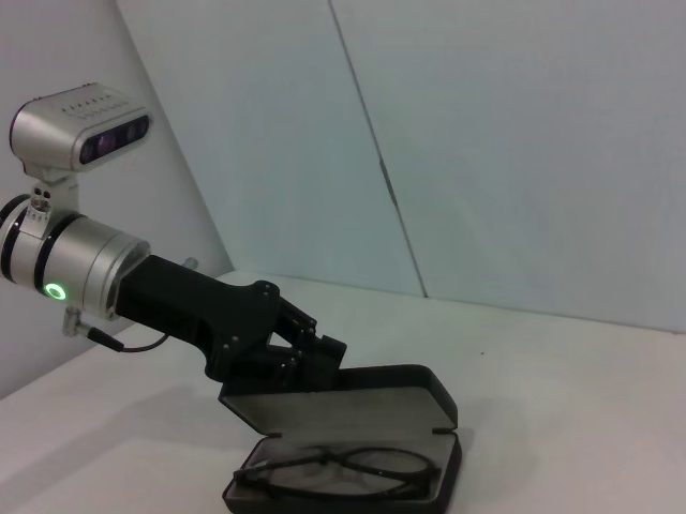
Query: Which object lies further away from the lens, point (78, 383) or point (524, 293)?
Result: Point (78, 383)
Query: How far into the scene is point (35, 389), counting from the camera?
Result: 79.1 centimetres
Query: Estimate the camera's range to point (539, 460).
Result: 42.8 centimetres
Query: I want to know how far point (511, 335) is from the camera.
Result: 57.4 centimetres
